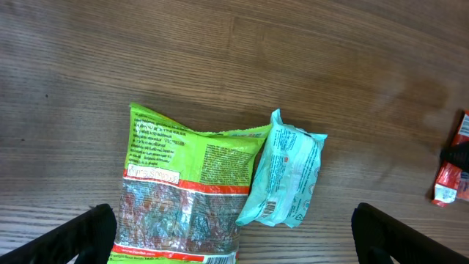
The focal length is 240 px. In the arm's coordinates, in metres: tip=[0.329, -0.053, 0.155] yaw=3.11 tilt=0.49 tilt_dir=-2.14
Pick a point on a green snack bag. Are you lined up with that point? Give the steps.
Green snack bag: at (187, 169)
Where the gripper would land: (195, 162)
Offset right in the image ≈ -0.008 m
Offset up in the image ≈ -0.006 m
Image right, in the arm's axes = (cos(yaw), sin(yaw)) = (cos(3.11), sin(3.11)) = (-1.000, 0.032)
Image up, in the arm's axes = (-sin(yaw), cos(yaw)) = (-0.032, -1.000)
Move = offset right * image right + offset up * image up = -0.008 * (-1.000, 0.032) + (-0.006) * (-0.032, -1.000) = (0.008, 0.006) m
Target = tip + move = (0.329, -0.053) + (0.008, 0.006) = (0.337, -0.047) m
Length of the move = sqrt(0.008^2 + 0.006^2) = 0.010 m
Lined up (within 0.02 m)? 0.010 < 0.02, so yes
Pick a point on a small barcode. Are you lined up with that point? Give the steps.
Small barcode: at (271, 204)
Where the gripper would land: (195, 162)
Offset right in the image ≈ 0.076 m
Offset up in the image ≈ -0.046 m
Image right, in the arm's axes = (cos(yaw), sin(yaw)) = (cos(3.11), sin(3.11)) = (-1.000, 0.032)
Image up, in the arm's axes = (-sin(yaw), cos(yaw)) = (-0.032, -1.000)
Move = offset right * image right + offset up * image up = 0.076 * (-1.000, 0.032) + (-0.046) * (-0.032, -1.000) = (-0.075, 0.048) m
Target = tip + move = (0.329, -0.053) + (-0.075, 0.048) = (0.254, -0.005) m
Length of the move = sqrt((-0.075)^2 + 0.048^2) = 0.089 m
Lined up (within 0.02 m)? 0.089 >= 0.02, so no
